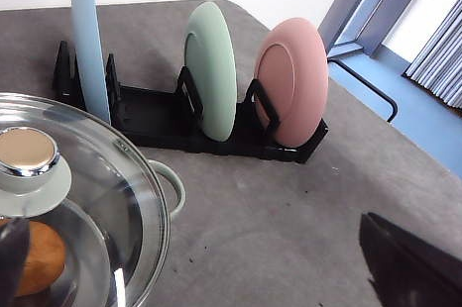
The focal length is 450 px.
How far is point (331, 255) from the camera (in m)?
0.603
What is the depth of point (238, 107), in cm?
78.0
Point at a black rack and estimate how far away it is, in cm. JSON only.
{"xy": [156, 119], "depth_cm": 68.3}
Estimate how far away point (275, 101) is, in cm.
68.8
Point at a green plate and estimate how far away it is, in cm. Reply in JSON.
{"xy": [209, 57], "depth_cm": 56.6}
